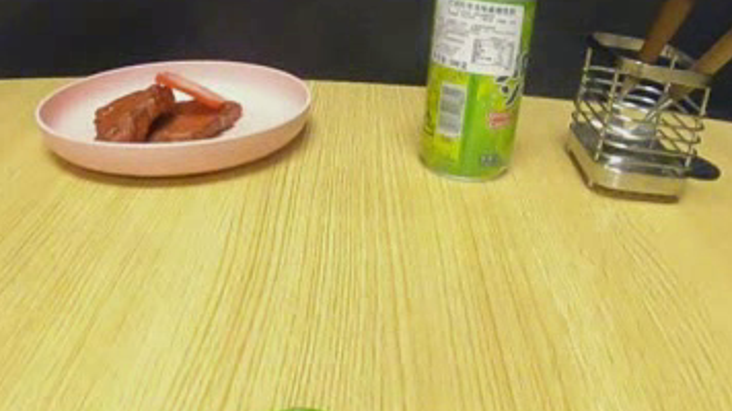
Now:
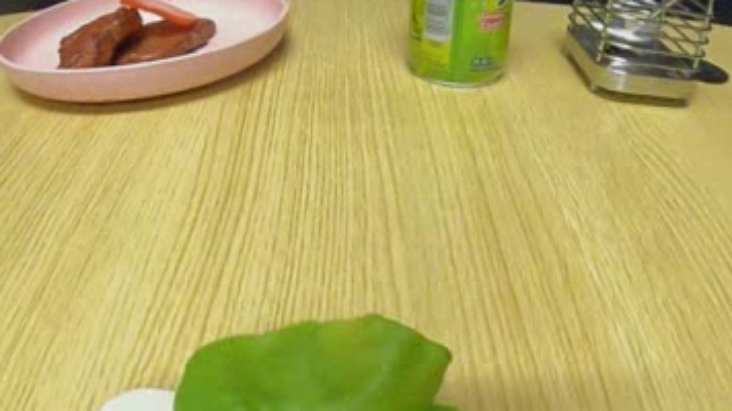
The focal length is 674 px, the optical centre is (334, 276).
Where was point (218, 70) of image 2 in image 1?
[244, 154]
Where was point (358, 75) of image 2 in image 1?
[374, 166]
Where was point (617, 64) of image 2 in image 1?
[614, 162]
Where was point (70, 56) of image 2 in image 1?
[107, 128]
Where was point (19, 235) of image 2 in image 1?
[58, 293]
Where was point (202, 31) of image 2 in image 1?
[230, 114]
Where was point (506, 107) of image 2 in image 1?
[509, 201]
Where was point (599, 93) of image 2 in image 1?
[595, 190]
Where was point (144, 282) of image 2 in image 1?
[175, 345]
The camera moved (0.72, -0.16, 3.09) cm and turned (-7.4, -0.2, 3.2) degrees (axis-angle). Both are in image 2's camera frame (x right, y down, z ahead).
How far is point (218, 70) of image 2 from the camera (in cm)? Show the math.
In image 1: (244, 154)
Lens distortion: too large to triangulate
Estimated depth ≈ 38.9 cm
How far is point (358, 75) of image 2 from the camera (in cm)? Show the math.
In image 1: (374, 166)
Lens distortion: too large to triangulate
Estimated depth ≈ 43.0 cm
